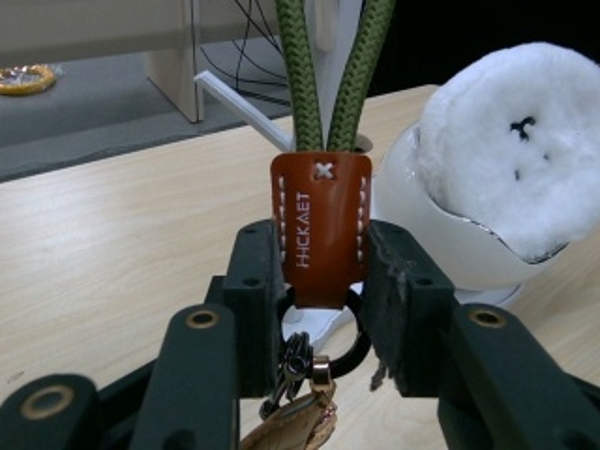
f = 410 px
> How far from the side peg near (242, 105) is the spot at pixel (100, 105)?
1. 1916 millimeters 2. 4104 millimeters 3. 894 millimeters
1.
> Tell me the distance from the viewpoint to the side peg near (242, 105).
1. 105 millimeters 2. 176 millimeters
2.
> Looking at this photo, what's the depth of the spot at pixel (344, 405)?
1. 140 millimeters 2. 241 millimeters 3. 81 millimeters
2.
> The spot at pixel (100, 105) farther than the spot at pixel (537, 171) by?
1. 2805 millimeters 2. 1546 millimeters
2.
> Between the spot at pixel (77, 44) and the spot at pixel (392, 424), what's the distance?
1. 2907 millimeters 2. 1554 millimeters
2.
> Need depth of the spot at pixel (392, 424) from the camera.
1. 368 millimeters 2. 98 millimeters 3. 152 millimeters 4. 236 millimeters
4.
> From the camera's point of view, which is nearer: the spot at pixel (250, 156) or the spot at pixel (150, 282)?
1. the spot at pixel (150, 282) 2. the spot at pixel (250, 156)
1.
